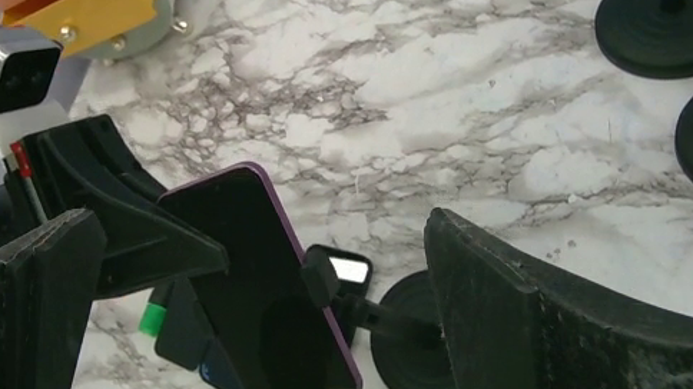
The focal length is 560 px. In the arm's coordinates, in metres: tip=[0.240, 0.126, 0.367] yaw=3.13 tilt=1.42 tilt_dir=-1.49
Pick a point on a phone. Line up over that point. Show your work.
Phone: at (288, 352)
Going straight down, the gripper lands at: (522, 379)
Offset right in the picture ≈ -0.087 m
Offset up in the picture ≈ 0.000 m
Picture right, in the arm's axes = (cos(yaw), sin(yaw)) = (cos(3.13), sin(3.13)) = (-1.000, 0.012)
Picture up, in the arm's axes = (-sin(yaw), cos(yaw)) = (-0.012, -1.000)
Move = offset right × picture right + offset up × picture up = -0.087 × (-1.000, 0.012) + 0.000 × (-0.012, -1.000) = (0.087, -0.001) m
New position = tip + move = (0.240, 0.126) + (0.087, -0.001) = (0.327, 0.125) m
Distance to move = √(0.087² + (-0.001)²) = 0.087 m
Lined up already (within 0.02 m)? 0.087 ≥ 0.02, so no
